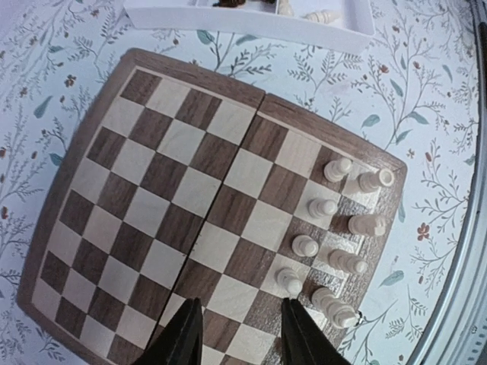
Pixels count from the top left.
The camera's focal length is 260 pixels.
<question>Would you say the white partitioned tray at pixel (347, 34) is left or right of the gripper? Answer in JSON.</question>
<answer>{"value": "right"}</answer>
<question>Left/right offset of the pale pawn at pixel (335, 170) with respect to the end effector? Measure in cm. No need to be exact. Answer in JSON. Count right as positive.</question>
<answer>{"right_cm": 7}</answer>
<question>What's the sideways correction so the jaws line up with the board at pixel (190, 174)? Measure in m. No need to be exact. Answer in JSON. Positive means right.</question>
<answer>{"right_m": -0.04}</answer>
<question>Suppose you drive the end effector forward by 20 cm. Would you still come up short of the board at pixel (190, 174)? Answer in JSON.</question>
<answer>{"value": false}</answer>
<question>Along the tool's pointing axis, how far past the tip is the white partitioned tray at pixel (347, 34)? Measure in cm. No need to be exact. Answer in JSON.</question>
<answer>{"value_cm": 19}</answer>
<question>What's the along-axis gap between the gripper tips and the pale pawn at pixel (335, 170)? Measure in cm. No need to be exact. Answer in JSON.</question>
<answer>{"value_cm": 11}</answer>
